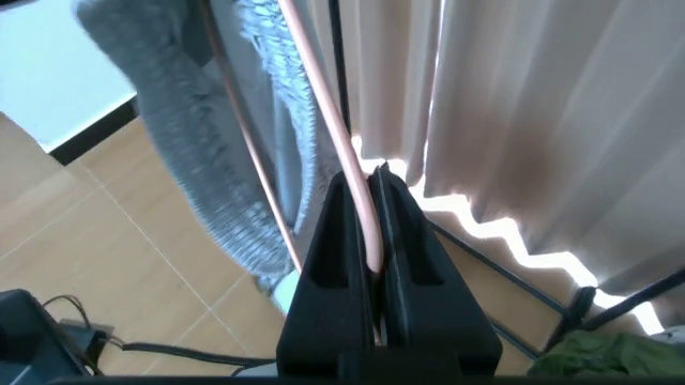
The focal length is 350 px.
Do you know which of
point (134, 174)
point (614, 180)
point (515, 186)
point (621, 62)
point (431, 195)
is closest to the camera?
point (621, 62)

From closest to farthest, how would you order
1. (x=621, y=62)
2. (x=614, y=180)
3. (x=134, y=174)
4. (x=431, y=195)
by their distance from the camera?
1. (x=621, y=62)
2. (x=614, y=180)
3. (x=431, y=195)
4. (x=134, y=174)

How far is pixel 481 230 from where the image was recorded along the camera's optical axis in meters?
1.152

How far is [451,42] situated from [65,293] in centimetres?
151.1

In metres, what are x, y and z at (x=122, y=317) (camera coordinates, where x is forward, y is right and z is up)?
(1.172, -0.748, -0.420)

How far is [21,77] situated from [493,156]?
1.781 metres

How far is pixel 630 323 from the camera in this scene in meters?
0.923

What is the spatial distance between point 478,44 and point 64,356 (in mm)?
856

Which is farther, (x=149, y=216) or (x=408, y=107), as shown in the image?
(x=149, y=216)

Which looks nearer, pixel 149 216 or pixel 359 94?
pixel 359 94

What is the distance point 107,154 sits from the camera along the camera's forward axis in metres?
1.604

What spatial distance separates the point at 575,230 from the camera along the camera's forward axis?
916 millimetres

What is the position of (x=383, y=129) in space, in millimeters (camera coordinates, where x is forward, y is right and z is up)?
(1154, 138, 212)

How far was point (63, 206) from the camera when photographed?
1.478 meters

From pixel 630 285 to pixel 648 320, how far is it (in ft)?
0.331

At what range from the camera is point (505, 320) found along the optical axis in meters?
1.009

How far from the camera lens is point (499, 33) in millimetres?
660

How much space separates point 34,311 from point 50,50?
4.766ft

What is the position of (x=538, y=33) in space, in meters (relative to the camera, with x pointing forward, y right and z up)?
(0.612, 0.349, 0.285)

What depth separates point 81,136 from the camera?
160.8 centimetres

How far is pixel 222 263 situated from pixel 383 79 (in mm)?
822

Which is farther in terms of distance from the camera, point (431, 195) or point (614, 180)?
point (431, 195)

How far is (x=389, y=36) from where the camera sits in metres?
0.854
